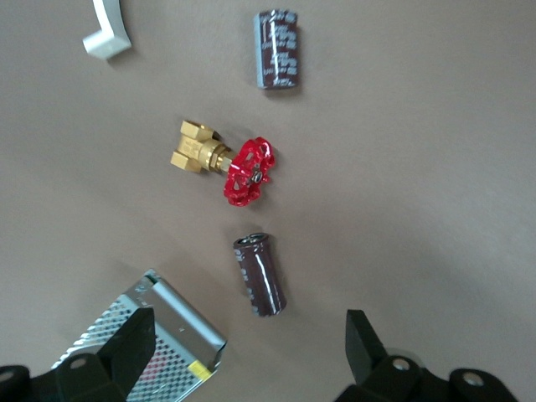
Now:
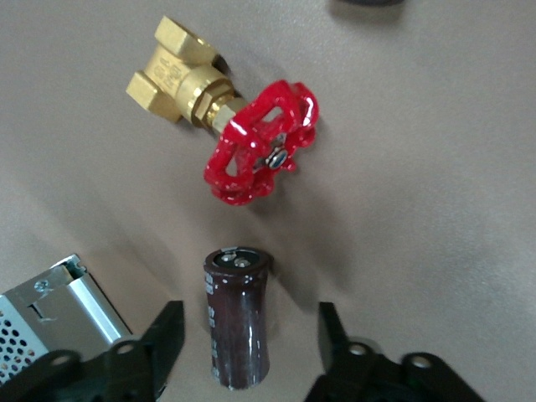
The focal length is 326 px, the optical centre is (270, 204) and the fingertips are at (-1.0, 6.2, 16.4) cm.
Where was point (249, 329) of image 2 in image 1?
[266, 276]
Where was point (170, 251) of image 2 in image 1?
[210, 249]
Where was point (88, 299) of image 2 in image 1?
[165, 293]
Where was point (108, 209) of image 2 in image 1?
[167, 234]
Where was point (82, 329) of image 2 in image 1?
[167, 310]
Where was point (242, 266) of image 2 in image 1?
[254, 241]
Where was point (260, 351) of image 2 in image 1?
[277, 289]
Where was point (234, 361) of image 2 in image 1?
[263, 297]
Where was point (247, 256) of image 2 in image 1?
[256, 237]
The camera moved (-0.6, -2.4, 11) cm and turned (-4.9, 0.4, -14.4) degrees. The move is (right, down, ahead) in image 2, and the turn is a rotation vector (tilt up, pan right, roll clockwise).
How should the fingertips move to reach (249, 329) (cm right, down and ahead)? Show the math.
Match in image 1: (266, 276)
Lens distortion: small
Without the rotation = (266, 276) rotated by (4.9, -0.4, 14.4) degrees = (250, 244)
Shift in y = 244 - 329 = -85 px
Pixels from centre = 244 - 204 = 40 px
Depth = (focal length × move down - pixels from centre × move ahead) / shift = (326 × (-2.4) - 40 × 11) / (-85) = (-782.4 - 440) / (-85) = -1222.4 / (-85) = 14.4 cm
Right of the camera = (x - centre x) × depth / focal length = (249 - 270) × 14.4 / 326 = -0.9 cm
Down from the camera = (y - centre y) × depth / focal length = (329 - 204) × 14.4 / 326 = 5.5 cm
From the fingertips = (right, down, depth) - fingertips = (-0.9, 5.5, 14.4) - (-1.0, 6.2, 16.4) = (0.1, -0.7, -2.0) cm
Would closing now pinch that exact spot? yes
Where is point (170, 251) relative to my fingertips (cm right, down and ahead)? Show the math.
Match in image 1: (210, 249)
Lens distortion: small
Without the rotation = (210, 249) rotated by (4.9, -0.4, 14.4) degrees = (202, 205)
Shift in y = 205 - 251 = -46 px
Pixels from centre = 205 - 204 = 1 px
Depth = (focal length × move down - pixels from centre × move ahead) / shift = (326 × (-2.4) - 1 × 11) / (-46) = (-782.4 - 11) / (-46) = -793.4 / (-46) = 17.2 cm
Right of the camera = (x - centre x) × depth / focal length = (170 - 270) × 17.2 / 326 = -5.3 cm
Down from the camera = (y - centre y) × depth / focal length = (251 - 204) × 17.2 / 326 = 2.5 cm
From the fingertips = (right, down, depth) - fingertips = (-5.3, 2.5, 17.2) - (-1.0, 6.2, 16.4) = (-4.3, -3.7, 0.8) cm
Would closing now pinch that exact spot? no
